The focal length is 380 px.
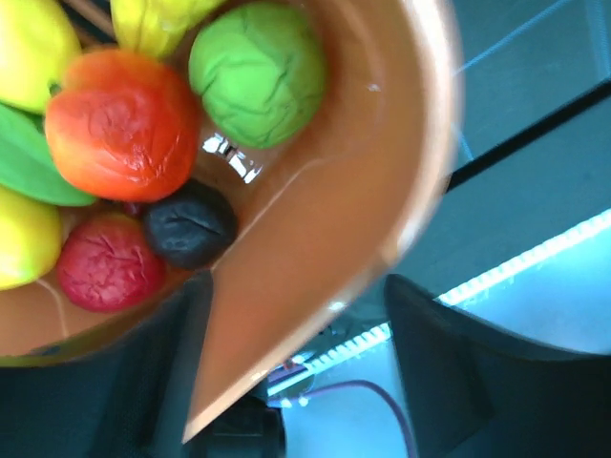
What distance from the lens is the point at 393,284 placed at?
0.445ft

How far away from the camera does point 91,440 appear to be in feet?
0.222

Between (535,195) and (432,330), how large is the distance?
0.939 ft

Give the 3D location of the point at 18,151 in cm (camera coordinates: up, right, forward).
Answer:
(4.0, -14.5, 18.6)

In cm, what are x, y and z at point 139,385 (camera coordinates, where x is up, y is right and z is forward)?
(-3.4, -3.7, 8.3)

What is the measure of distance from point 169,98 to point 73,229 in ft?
0.372

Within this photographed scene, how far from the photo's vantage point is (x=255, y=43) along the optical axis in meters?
0.166

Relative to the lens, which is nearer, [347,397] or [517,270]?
[517,270]

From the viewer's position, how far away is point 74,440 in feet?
0.209

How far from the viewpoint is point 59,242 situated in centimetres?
22.1

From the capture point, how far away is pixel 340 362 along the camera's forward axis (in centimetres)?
42.3

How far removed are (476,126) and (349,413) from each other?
1.263 feet

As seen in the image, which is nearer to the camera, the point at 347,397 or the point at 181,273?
the point at 181,273

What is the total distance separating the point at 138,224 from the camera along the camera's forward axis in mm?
237

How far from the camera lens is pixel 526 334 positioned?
16.82 inches

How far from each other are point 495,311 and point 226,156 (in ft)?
1.069

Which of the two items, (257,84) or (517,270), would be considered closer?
(257,84)

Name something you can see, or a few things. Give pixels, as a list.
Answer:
- basket (382,143)
